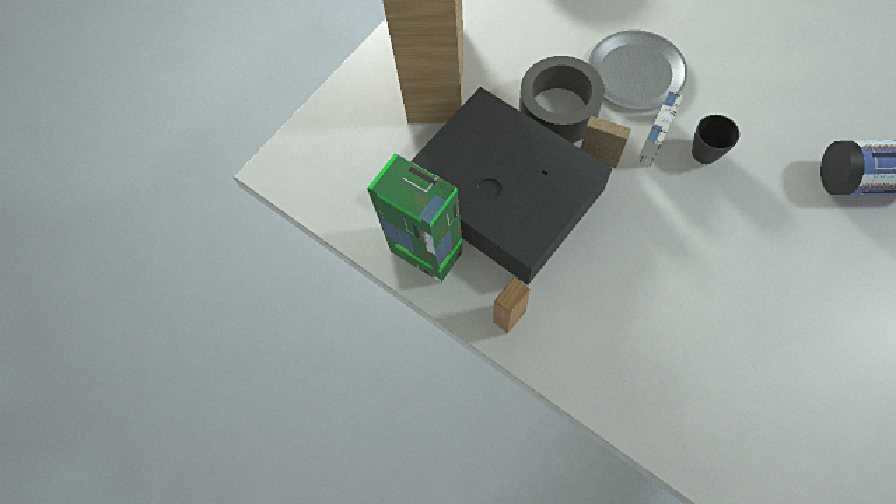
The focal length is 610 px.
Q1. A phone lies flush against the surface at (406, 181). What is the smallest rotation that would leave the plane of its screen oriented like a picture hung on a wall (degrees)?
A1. 90

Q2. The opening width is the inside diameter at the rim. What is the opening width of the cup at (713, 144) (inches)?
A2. 2

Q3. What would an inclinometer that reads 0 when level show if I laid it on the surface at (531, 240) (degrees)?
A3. 0

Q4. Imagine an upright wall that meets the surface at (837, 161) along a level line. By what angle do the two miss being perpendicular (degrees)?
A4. 90

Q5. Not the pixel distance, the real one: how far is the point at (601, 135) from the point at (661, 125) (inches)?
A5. 3

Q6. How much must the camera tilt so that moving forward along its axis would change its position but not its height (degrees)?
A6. 67

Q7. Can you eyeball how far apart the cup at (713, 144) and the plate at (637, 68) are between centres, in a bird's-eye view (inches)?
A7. 6

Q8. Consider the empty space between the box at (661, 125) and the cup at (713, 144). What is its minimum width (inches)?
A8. 1

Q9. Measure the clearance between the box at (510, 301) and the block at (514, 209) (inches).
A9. 1

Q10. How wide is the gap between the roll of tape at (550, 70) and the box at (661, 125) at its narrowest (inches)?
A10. 3

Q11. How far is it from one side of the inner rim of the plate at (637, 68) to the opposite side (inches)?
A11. 5

